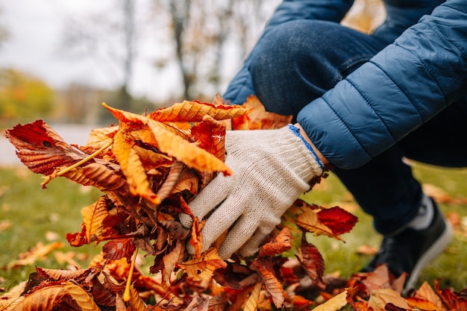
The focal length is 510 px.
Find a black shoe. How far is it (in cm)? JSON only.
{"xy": [412, 248], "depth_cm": 99.4}
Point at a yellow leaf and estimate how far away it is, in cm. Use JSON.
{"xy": [170, 142], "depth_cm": 58.1}
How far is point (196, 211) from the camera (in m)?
0.657
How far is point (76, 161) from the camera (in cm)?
65.4
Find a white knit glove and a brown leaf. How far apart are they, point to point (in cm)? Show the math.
White knit glove: at (254, 187), depth ≈ 67.6 cm
Brown leaf: at (197, 112), depth ≈ 66.4 cm
Gap across the image ≈ 12.3 cm
Depth gap = 67.6 - 66.4 = 1.2 cm
Straight-line distance = √(gap across the image² + depth gap²) = √(12.3² + 1.2²) = 12.4 cm
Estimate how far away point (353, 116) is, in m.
0.705
